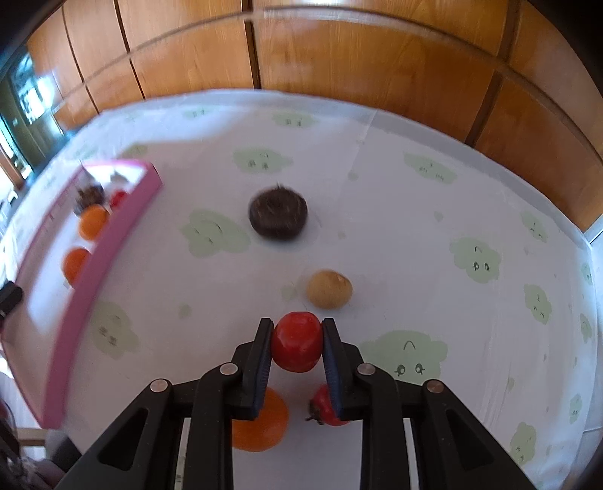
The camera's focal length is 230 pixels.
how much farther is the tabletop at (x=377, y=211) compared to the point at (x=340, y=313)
3.8 cm

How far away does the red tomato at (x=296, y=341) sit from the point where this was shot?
10.2 cm

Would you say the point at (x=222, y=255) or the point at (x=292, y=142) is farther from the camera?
The point at (x=292, y=142)

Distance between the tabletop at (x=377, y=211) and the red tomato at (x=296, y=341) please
13.9 cm

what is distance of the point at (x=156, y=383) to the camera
6.4 cm

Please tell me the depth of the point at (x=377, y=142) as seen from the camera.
23.8 cm

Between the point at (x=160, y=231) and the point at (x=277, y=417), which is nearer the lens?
The point at (x=277, y=417)

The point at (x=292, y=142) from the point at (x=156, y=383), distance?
25.4 cm

